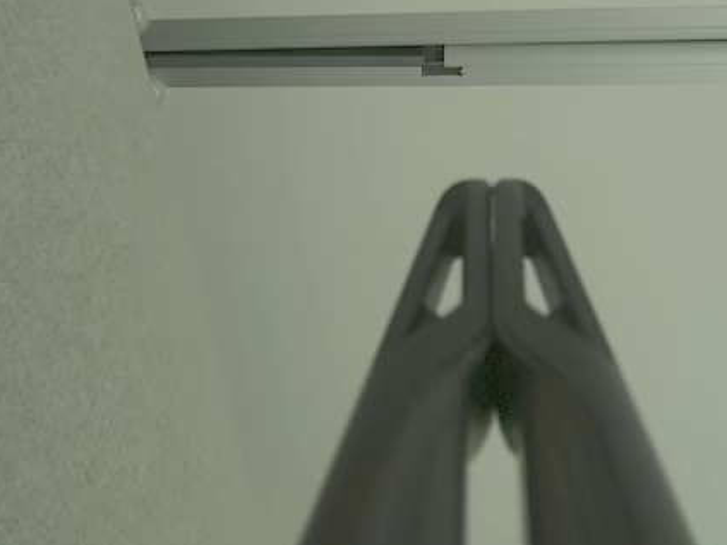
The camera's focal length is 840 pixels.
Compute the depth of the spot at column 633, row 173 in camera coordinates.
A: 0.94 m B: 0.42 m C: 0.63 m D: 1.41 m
C
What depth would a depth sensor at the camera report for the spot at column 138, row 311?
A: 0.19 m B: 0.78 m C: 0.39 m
C
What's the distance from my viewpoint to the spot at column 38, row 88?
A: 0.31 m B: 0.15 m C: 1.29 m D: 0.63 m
A
